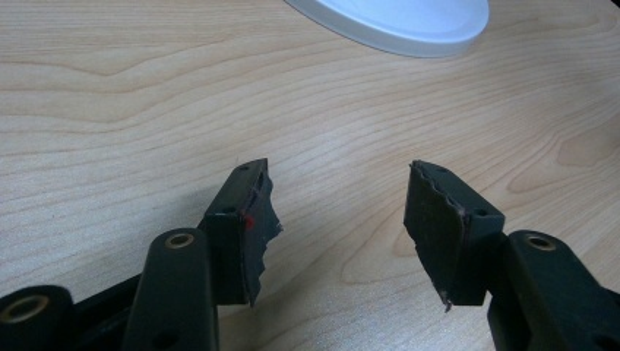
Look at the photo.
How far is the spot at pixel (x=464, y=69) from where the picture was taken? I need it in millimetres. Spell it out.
Two hundred twenty-four millimetres.
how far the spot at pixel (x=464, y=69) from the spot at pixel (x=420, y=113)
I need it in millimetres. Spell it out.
Seventy millimetres.
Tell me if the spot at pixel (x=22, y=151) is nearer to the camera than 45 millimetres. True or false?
False.
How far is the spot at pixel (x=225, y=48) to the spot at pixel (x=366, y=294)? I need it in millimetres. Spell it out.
One hundred thirty-six millimetres.
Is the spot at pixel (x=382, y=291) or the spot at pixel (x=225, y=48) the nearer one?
The spot at pixel (x=382, y=291).
